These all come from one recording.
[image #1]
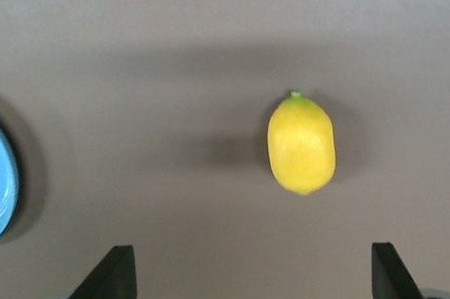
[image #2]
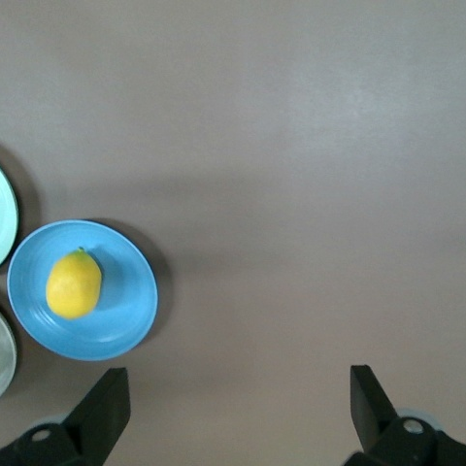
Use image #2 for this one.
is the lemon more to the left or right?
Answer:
left
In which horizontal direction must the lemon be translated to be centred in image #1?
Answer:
left
